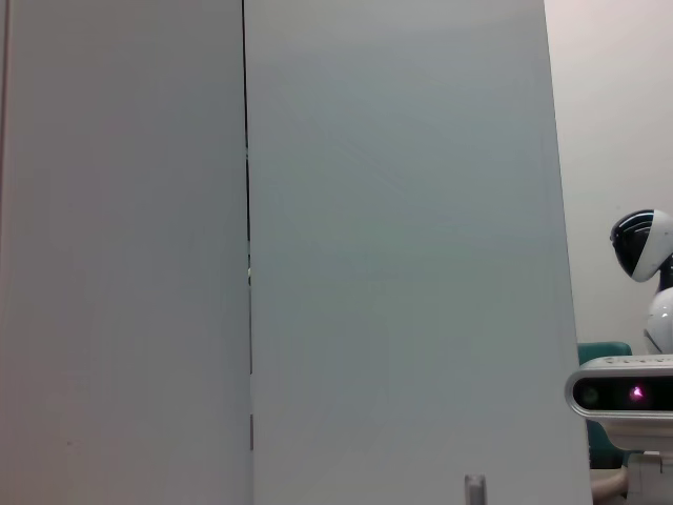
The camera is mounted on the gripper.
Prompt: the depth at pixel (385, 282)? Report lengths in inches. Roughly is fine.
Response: Roughly 31 inches from the viewpoint.

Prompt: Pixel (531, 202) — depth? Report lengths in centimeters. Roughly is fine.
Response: Close to 74 centimeters.

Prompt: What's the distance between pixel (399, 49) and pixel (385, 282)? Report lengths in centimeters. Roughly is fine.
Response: I'd say 30 centimeters.

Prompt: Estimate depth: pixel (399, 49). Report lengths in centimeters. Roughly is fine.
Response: Estimated at 82 centimeters.

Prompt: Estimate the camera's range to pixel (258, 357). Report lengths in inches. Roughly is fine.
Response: Roughly 33 inches.

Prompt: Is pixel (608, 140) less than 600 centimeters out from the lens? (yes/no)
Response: Yes

